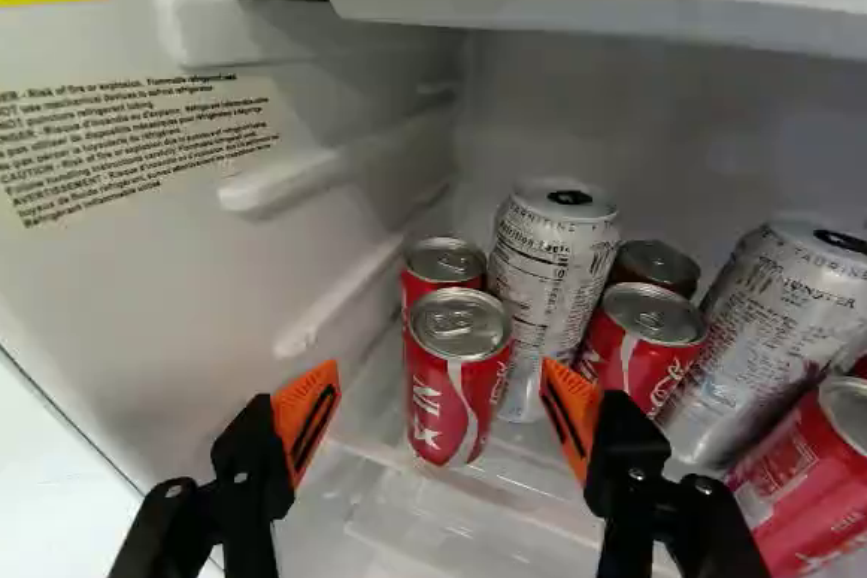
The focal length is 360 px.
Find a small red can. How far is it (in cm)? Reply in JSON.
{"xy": [454, 401], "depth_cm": 17.9}
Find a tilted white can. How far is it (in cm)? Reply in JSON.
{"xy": [787, 324], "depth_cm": 16.1}
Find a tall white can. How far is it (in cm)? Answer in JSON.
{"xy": [552, 266], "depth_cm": 17.6}
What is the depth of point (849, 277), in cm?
14.4
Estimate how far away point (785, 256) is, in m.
0.16
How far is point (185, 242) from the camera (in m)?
0.13
